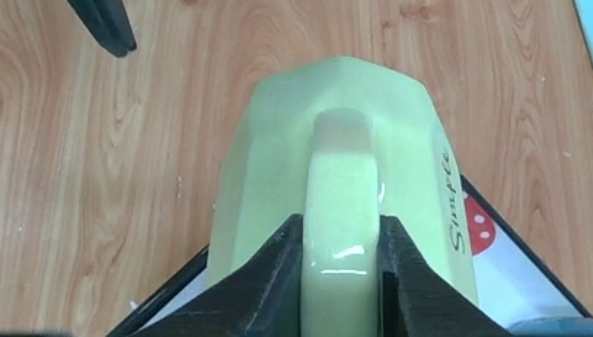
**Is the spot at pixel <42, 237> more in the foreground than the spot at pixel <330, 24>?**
yes

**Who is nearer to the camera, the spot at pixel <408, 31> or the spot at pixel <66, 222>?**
spot at pixel <66, 222>

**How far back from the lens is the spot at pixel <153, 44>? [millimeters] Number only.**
402

